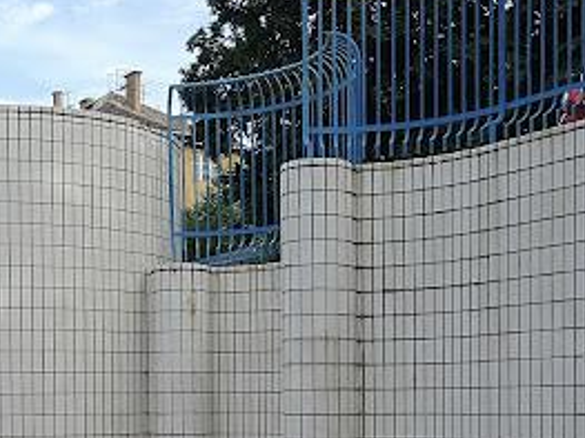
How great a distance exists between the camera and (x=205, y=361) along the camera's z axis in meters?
12.0

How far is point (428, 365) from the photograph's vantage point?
994cm

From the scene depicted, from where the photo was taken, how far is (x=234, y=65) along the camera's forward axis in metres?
23.1

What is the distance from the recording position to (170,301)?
39.7 ft

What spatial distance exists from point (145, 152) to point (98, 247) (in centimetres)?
140

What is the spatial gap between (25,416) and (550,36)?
6.43 meters

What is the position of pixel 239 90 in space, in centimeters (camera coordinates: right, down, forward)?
(-60, -140, 1257)

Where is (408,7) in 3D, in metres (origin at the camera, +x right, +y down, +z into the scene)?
(1.00, -1.84, 10.35)

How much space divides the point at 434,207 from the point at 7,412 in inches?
198

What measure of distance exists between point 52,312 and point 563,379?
5.64 meters

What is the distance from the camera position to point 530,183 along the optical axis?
9.34 meters

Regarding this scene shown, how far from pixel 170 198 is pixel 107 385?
242 centimetres

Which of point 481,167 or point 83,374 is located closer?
point 481,167

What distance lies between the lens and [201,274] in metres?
12.1

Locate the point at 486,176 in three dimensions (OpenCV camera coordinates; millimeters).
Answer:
(1593, -337, 9727)

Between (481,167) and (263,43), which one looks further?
(263,43)

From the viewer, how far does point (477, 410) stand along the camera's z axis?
9.58 meters

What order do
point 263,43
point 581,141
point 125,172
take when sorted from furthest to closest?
point 263,43
point 125,172
point 581,141

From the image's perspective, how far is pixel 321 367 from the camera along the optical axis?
1003 cm

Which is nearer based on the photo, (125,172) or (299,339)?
(299,339)

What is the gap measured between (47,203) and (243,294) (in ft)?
7.84

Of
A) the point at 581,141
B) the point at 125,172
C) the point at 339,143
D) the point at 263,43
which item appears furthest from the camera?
the point at 263,43

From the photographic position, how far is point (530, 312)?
9.25 m
